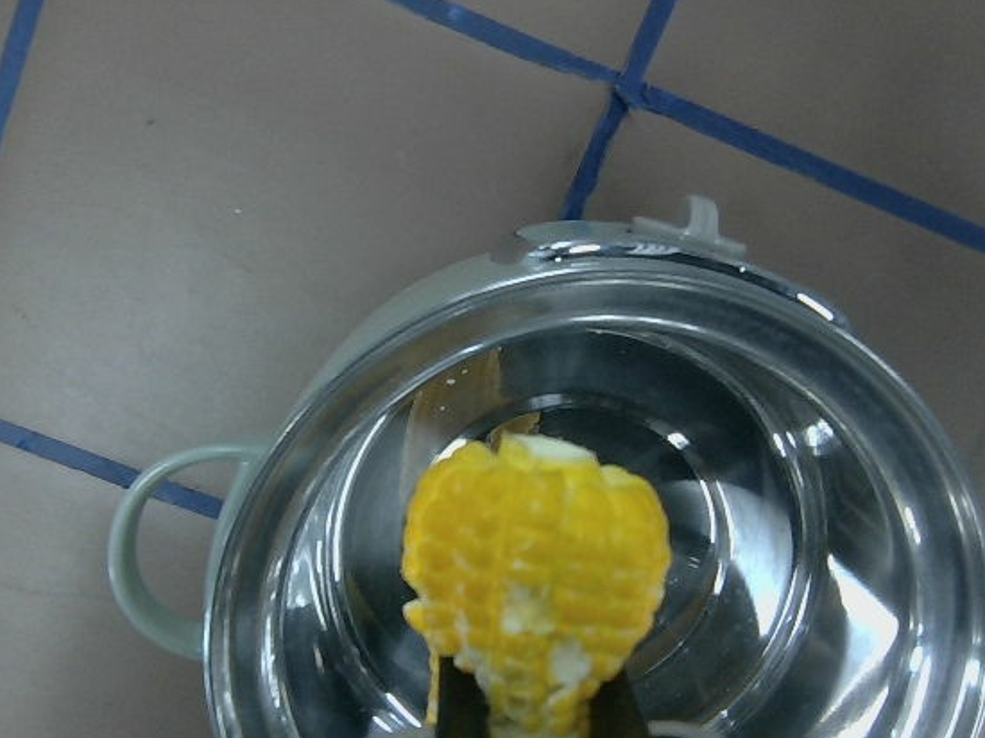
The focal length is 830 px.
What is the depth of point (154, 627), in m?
0.262
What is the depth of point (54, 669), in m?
0.401
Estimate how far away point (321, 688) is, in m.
0.292
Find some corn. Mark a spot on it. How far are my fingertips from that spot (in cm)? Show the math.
Where the fingertips would meet: pixel (525, 691), depth ≈ 16.0 cm
Corn: pixel (538, 556), depth ≈ 13.2 cm
Ahead = object depth − fingertip depth = 13.2 − 16.0 = -2.8 cm
Right of the fingertips ≈ 0.0 cm
Down from the fingertips ≈ -3.2 cm
Distance = √(ahead² + right² + down²) = √((-2.8)² + 0.0² + (-3.2)²) = 4.3 cm
